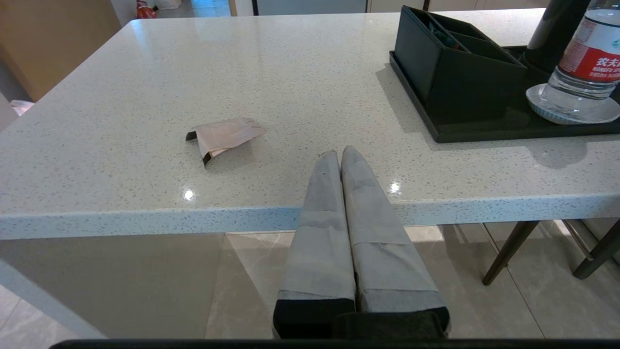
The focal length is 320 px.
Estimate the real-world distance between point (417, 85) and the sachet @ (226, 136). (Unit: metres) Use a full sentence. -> In the real scene, point (417, 85) and the sachet @ (226, 136) are separated by 0.269 m, point to point.
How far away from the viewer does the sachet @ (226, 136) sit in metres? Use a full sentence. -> As far as I can tell, the sachet @ (226, 136) is 0.361 m from the camera.
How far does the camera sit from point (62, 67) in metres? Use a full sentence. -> Looking through the camera, point (62, 67) is about 1.699 m away.
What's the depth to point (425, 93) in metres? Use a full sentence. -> Relative to the camera, point (425, 93) sits at a depth of 0.410 m.
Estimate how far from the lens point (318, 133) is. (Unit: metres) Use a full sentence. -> The range from the camera to point (318, 133) is 0.400 m.
